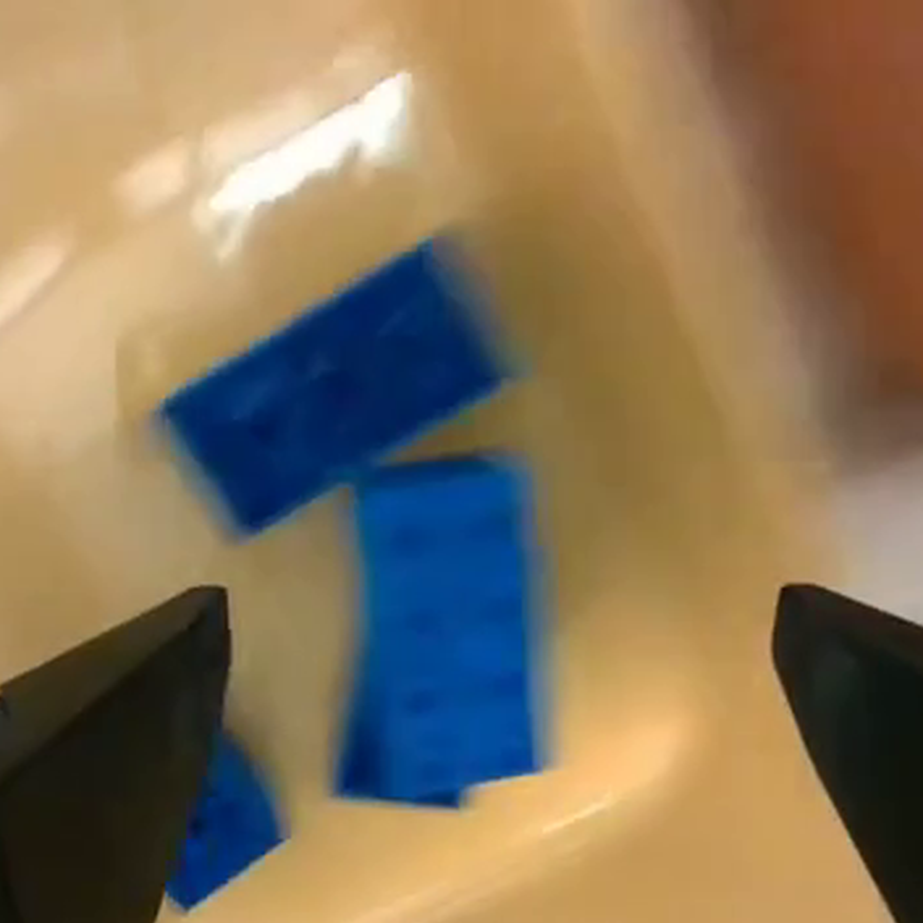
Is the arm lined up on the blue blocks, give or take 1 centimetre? No
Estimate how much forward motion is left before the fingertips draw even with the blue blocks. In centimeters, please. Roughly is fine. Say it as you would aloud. Five centimetres
